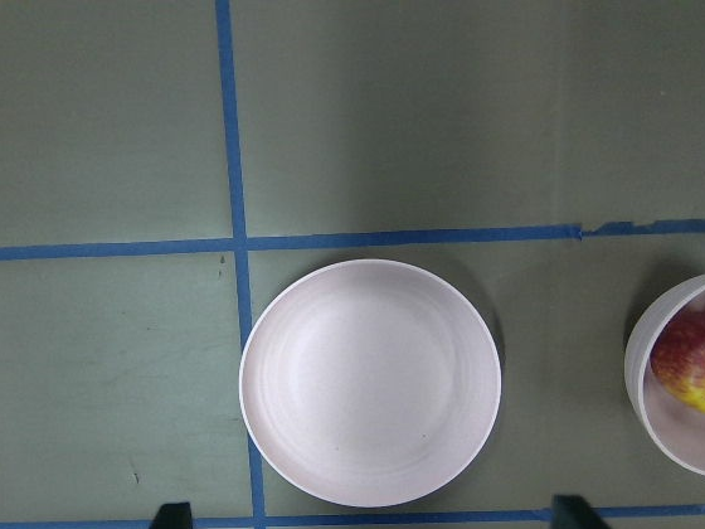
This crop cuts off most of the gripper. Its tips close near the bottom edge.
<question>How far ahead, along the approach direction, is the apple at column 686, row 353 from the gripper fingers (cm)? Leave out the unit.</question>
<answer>24.8</answer>
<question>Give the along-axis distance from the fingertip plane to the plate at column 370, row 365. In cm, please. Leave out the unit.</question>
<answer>30.3</answer>
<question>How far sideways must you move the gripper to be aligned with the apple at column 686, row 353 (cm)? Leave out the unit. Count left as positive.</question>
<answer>-24.4</answer>
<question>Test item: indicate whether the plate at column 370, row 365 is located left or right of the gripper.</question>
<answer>right</answer>
